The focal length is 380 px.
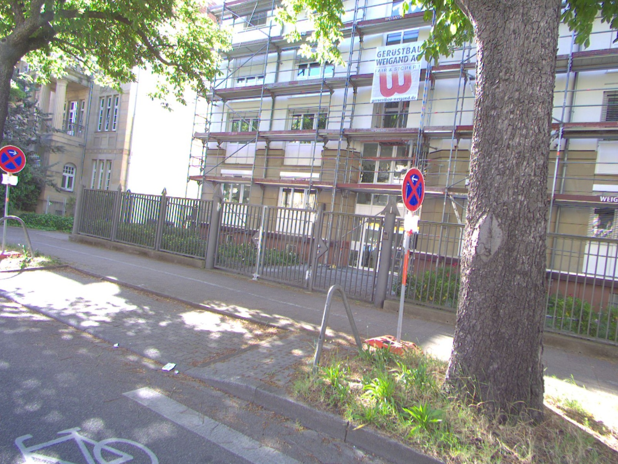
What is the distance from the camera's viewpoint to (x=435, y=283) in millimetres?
8259

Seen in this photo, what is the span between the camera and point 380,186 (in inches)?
539

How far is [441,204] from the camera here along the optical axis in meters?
13.5

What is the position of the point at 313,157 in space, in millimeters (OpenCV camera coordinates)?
(211, -2821, 15271)

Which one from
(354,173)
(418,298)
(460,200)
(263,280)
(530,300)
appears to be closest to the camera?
(530,300)

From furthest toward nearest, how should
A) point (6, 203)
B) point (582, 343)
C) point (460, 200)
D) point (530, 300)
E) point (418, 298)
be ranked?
point (6, 203) > point (460, 200) > point (418, 298) > point (582, 343) > point (530, 300)

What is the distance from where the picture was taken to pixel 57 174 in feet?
84.5

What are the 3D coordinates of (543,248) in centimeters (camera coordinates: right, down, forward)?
(195, 13, 303)

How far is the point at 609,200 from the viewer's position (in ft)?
32.7

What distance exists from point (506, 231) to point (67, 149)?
29323 millimetres

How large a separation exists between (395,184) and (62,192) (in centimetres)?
2236

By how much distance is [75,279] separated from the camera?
858 centimetres

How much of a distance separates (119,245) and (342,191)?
825 centimetres

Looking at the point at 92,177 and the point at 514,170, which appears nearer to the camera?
the point at 514,170

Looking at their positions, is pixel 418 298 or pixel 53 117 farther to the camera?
pixel 53 117

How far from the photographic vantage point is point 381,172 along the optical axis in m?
16.5

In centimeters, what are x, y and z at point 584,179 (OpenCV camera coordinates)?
(777, -143, 1028)

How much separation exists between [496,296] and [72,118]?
34496 mm

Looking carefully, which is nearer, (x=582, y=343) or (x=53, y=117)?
(x=582, y=343)

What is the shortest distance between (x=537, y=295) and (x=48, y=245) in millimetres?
14954

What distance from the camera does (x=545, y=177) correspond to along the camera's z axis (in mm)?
3061

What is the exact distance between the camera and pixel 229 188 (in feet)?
67.8

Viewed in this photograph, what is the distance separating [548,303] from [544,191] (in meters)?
0.93
